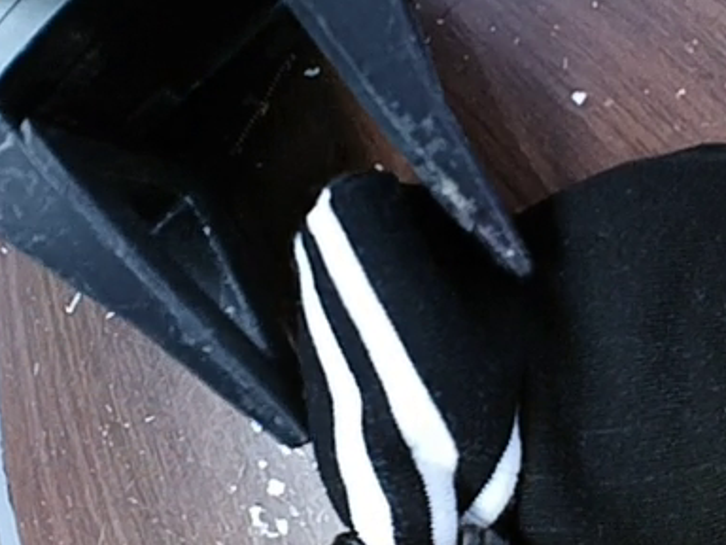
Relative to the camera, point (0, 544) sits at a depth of 174 millimetres.
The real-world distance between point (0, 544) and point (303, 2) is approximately 190 millimetres.
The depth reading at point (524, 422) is 100 millimetres.
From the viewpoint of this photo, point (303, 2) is 86 millimetres away.
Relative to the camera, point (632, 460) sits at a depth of 90 millimetres.
